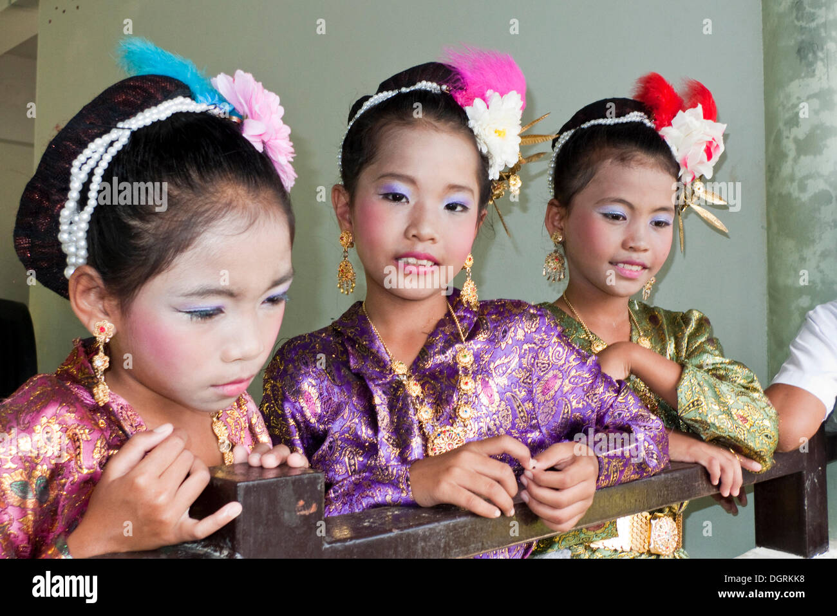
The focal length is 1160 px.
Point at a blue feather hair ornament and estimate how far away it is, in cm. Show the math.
Pixel: (168, 67)
Edges: (119, 44), (240, 114)
Apparent span = √((240 - 119)² + (114 - 44)²) = 140 px
Physical span ≈ 11.4 cm
Depth = focal length · physical span / apparent span = 1160 · 11.4 / 140 = 94.5 cm
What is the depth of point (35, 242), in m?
0.889
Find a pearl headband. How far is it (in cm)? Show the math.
Pixel: (101, 161)
Edges: (58, 239), (178, 96)
Apparent span = √((178 - 58)² + (239 - 96)²) = 187 px
Physical span ≈ 14.0 cm
Depth = focal length · physical span / apparent span = 1160 · 14.0 / 187 = 86.8 cm
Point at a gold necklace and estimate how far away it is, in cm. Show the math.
Pixel: (424, 410)
Edges: (364, 301), (458, 445)
Apparent span = √((458 - 364)² + (445 - 301)²) = 172 px
Physical span ≈ 16.0 cm
Depth = focal length · physical span / apparent span = 1160 · 16.0 / 172 = 107.9 cm
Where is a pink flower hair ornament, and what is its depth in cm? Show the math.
Pixel: (260, 120)
Edges: (225, 73), (295, 178)
Apparent span = √((295 - 225)² + (178 - 73)²) = 126 px
Physical span ≈ 10.5 cm
Depth = focal length · physical span / apparent span = 1160 · 10.5 / 126 = 96.7 cm
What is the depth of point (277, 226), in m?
0.911
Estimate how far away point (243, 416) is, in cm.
101.9
